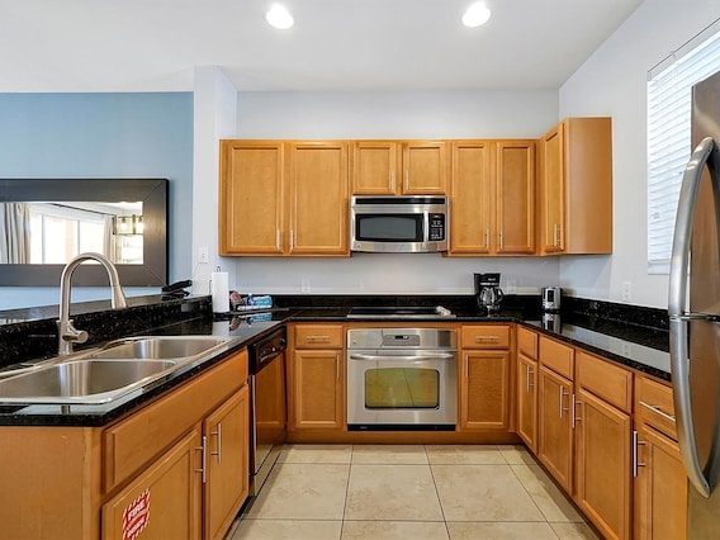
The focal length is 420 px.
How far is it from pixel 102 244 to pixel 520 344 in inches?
140

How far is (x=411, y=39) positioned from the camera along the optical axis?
2791mm

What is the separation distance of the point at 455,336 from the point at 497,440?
807mm

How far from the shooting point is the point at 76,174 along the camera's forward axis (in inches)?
150

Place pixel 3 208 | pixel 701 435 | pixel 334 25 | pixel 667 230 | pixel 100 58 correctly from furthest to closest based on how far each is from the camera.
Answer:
pixel 3 208 > pixel 100 58 > pixel 334 25 > pixel 667 230 > pixel 701 435

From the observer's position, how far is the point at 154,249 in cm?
370

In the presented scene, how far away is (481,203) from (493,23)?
124cm

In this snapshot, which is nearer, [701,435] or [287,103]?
[701,435]

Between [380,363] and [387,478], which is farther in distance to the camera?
[380,363]

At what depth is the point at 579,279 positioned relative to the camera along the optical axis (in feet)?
10.3

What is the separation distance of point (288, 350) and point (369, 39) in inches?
86.0

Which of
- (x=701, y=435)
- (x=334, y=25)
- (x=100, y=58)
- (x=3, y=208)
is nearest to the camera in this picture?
(x=701, y=435)

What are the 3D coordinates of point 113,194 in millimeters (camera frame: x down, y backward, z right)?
(-661, -3754, -2158)

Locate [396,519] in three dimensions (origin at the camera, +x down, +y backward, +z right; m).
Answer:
(1.26, -2.11, 0.18)

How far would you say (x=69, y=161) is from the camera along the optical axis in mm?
3808

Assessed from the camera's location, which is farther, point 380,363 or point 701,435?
point 380,363

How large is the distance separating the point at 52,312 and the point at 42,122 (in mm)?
2916

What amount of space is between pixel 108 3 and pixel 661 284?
350 cm

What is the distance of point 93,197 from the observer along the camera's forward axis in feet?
12.4

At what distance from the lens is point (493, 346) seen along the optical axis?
2.94 m

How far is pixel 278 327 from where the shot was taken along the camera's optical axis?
2.70 meters

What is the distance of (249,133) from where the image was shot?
12.0ft

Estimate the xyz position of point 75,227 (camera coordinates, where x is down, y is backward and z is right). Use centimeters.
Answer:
(-37, -378, -250)
